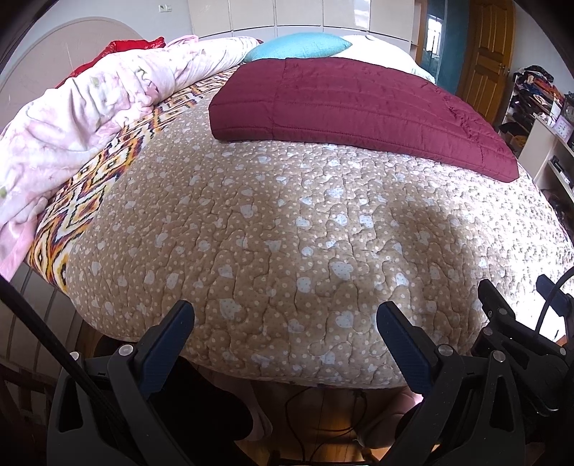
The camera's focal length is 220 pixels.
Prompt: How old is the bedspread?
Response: Can't tell from the photo.

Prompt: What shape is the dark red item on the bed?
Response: Long and roughly rectangular.

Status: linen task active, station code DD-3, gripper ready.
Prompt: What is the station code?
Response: The station code is DD-3.

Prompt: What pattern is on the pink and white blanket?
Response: It looks like a floral print.

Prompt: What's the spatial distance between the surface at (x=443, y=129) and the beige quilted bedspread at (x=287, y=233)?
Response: Close to 0.259 m.

